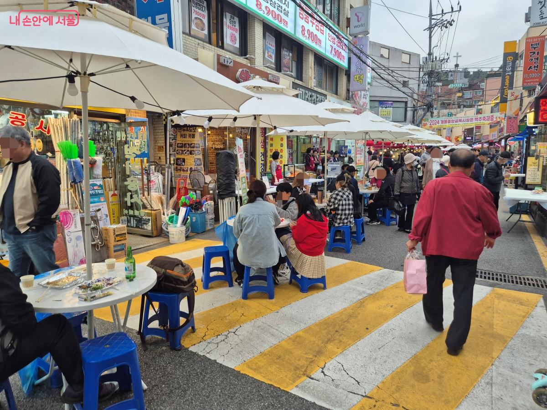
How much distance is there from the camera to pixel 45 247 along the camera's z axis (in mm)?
3650

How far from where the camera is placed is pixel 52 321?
2428 mm

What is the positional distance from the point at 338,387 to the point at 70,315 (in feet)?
8.34

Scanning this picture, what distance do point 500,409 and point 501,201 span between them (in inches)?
578

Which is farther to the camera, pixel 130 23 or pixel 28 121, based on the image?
pixel 28 121

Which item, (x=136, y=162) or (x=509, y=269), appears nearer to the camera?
(x=509, y=269)

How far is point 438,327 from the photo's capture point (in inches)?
156

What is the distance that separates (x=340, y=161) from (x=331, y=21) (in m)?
9.69

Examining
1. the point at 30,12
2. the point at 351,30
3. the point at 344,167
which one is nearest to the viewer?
the point at 30,12

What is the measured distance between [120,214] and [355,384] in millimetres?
7228

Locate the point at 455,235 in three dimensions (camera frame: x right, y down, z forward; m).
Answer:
(1.83, 0.30, 3.41)

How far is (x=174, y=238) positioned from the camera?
7754mm

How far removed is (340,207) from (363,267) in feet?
4.61

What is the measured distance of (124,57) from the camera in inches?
88.8

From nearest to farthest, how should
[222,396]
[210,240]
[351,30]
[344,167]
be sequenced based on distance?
1. [222,396]
2. [210,240]
3. [344,167]
4. [351,30]

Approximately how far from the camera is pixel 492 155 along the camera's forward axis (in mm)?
25594

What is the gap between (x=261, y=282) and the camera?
5504 mm

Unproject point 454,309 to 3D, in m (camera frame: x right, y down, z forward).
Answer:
(1.83, 1.05, 3.44)

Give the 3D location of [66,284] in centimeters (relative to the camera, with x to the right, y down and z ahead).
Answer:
(-175, 67, 288)

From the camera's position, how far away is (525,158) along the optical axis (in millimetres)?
14016

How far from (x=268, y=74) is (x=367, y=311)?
1200 centimetres

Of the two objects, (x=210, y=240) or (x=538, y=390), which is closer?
(x=538, y=390)

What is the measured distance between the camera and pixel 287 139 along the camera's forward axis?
18312 mm
